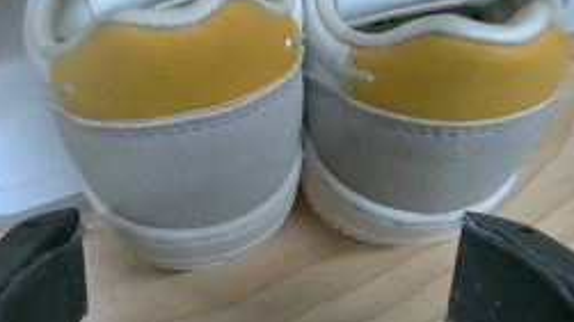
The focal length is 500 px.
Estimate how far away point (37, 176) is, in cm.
15.8
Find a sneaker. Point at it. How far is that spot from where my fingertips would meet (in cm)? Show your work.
Where the fingertips would meet: pixel (262, 243), depth: about 11.4 cm
Sneaker: pixel (163, 17), depth: about 8.5 cm
Ahead = object depth - fingertip depth = 8.5 - 11.4 = -2.9 cm
Right of the fingertips: about -1.9 cm
Down from the fingertips: about -4.1 cm
Straight-line distance = sqrt(ahead^2 + right^2 + down^2) = sqrt((-2.9)^2 + (-1.9)^2 + (-4.1)^2) = 5.4 cm
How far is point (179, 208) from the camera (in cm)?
11.5
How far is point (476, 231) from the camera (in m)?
0.086
